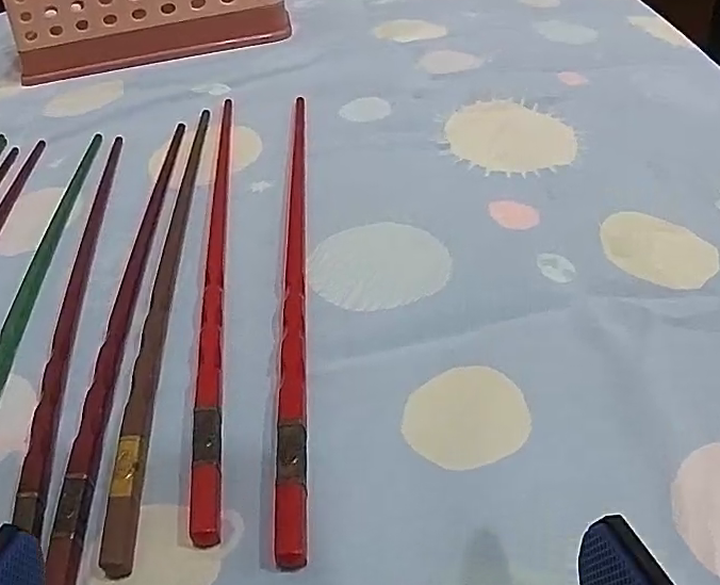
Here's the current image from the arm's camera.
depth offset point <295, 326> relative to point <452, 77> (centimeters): -14.1
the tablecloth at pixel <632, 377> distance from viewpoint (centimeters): 18.3
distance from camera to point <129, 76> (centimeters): 36.9
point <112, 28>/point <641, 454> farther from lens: point <112, 28>
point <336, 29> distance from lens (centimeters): 40.8
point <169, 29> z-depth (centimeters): 38.4
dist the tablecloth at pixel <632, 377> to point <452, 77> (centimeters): 21.4
